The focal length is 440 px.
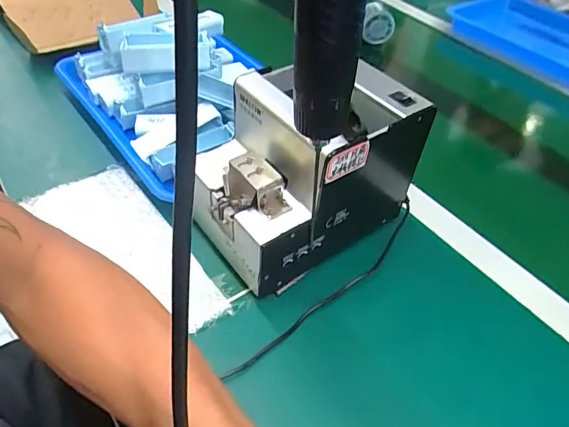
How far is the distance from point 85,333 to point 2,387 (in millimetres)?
343

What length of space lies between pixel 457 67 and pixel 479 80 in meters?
0.058

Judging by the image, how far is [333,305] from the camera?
1.276 feet

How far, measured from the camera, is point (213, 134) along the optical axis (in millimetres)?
520

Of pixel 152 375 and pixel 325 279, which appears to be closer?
pixel 152 375

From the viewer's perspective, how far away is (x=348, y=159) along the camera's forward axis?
1.069 ft

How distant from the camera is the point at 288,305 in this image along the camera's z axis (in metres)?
0.385

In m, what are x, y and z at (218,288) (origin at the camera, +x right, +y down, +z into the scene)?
(-0.060, 0.068, 0.396)

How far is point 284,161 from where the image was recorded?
0.378 m

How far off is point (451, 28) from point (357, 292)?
68.3 centimetres

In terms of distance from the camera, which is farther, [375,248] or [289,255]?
[375,248]

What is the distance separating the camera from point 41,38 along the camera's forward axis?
0.701 metres

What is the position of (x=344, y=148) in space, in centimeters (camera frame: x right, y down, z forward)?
(4.4, -4.7, 31.5)

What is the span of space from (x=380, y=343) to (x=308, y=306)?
79 millimetres

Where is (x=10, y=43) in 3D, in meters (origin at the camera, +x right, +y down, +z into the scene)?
(-0.436, -0.270, 0.694)

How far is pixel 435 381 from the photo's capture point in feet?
1.325

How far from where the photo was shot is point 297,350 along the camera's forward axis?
0.368 metres

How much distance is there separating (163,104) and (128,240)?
0.179 meters

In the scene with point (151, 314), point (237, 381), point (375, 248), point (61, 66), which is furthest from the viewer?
point (61, 66)

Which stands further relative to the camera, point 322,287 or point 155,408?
point 322,287

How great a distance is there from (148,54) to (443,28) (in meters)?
0.635

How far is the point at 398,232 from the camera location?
0.438 metres

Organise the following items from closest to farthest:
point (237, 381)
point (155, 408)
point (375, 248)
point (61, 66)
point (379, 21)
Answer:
point (155, 408) < point (237, 381) < point (375, 248) < point (61, 66) < point (379, 21)
